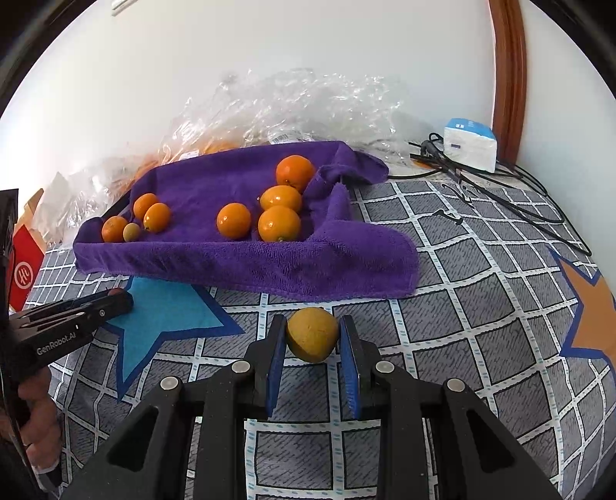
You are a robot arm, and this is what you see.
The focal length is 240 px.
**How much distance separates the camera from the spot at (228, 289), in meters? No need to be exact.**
0.17m

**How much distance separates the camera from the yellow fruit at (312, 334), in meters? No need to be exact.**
0.11m

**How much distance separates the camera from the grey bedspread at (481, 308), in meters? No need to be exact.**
0.13m

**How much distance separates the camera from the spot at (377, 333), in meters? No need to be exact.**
0.13m

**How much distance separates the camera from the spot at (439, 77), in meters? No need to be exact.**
0.31m

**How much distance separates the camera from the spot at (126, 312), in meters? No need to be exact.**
0.15m

